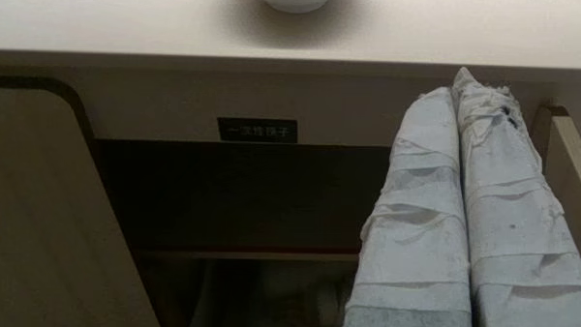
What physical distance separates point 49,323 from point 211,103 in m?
0.426

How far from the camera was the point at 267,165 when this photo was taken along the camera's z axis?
1008 millimetres

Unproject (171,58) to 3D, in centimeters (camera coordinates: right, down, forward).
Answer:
(-8.9, -8.2, 50.5)

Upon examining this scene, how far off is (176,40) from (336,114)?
0.142 metres

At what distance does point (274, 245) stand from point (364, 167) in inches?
7.78

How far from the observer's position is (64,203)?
63.9 centimetres

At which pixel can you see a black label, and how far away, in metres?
(258, 129), 0.568 metres

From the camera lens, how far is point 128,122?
574 mm

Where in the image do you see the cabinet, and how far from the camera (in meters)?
(239, 212), 0.953 meters

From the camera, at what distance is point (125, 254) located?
0.696 metres

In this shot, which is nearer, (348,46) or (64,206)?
(348,46)

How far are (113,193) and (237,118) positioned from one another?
0.164 metres

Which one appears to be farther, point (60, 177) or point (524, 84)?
point (60, 177)

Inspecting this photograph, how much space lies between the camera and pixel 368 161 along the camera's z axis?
1008 millimetres

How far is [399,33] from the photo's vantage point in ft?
1.681

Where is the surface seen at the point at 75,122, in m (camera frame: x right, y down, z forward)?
(-0.174, -0.035, 0.558)

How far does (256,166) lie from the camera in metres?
1.005

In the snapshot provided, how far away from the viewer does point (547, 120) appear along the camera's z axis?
1.624 ft

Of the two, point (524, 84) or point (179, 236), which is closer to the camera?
point (524, 84)
